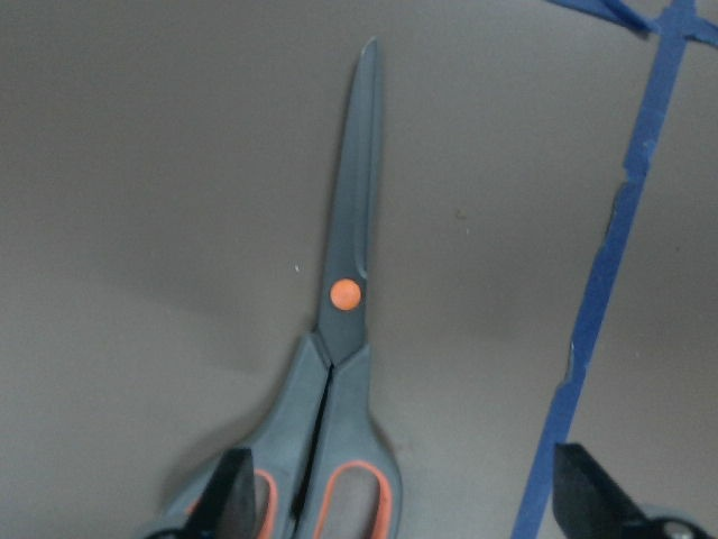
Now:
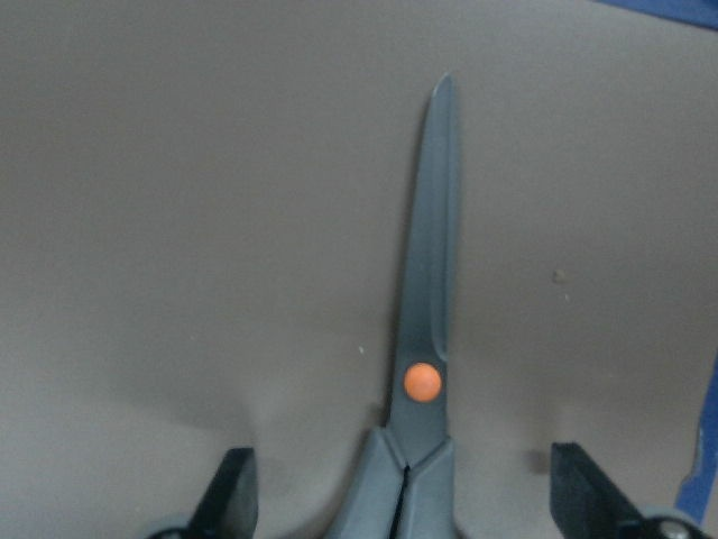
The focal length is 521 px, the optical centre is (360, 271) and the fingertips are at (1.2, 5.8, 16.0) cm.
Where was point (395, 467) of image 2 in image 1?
[322, 364]
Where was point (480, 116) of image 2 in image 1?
[400, 75]
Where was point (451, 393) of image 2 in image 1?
[369, 304]
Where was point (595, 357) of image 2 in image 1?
[490, 280]
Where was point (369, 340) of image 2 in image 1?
[303, 260]
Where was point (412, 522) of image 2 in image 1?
[333, 410]
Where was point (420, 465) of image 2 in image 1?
[342, 363]
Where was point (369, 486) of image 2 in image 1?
[300, 379]
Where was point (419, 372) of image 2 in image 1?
[342, 286]
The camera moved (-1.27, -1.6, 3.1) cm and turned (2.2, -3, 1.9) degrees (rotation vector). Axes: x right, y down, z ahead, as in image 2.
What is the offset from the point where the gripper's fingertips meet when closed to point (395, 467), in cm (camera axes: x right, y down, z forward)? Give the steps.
Same point in image 1: (322, 364)
Lens distortion: small
Without the rotation = (322, 364) rotated by (-2.2, 3, -1.9) degrees = (353, 385)
Disparity in y = 385 - 467 = -82 px
Pixels from centre = 385 - 271 = 114 px
Depth = (focal length * move down - pixels from centre * move ahead) / disparity = (521 * (-1.6) - 114 * 3.1) / (-82) = (-833.6 - 353.4) / (-82) = -1187 / (-82) = 14.5 cm
Right of the camera = (x - centre x) * depth / focal length = (395 - 360) * 14.5 / 521 = 1.0 cm
Down from the camera = (y - centre y) * depth / focal length = (467 - 271) * 14.5 / 521 = 5.5 cm
Offset = (right, down, depth) - fingertips = (1.0, 5.5, 14.5) - (1.2, 5.8, 16.0) = (-0.2, -0.3, -1.5) cm
Would closing now pinch that exact spot? yes
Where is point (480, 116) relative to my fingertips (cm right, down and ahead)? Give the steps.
Same point in image 1: (400, 75)
Lens distortion: small
Without the rotation = (400, 75) rotated by (-2.2, 3, -1.9) degrees = (421, 95)
Disparity in x = 421 - 480 = -59 px
Pixels from centre = 421 - 360 = 61 px
Depth = (focal length * move right - pixels from centre * move ahead) / disparity = (521 * (-1.27) - 61 * 3.1) / (-59) = (-661.67 - 189.1) / (-59) = -850.77 / (-59) = 14.4 cm
Right of the camera = (x - centre x) * depth / focal length = (480 - 360) * 14.4 / 521 = 3.3 cm
Down from the camera = (y - centre y) * depth / focal length = (116 - 271) * 14.4 / 521 = -4.3 cm
Offset = (right, down, depth) - fingertips = (3.3, -4.3, 14.4) - (1.2, 5.8, 16.0) = (2.1, -10.1, -1.6) cm
Would closing now pinch that exact spot? no
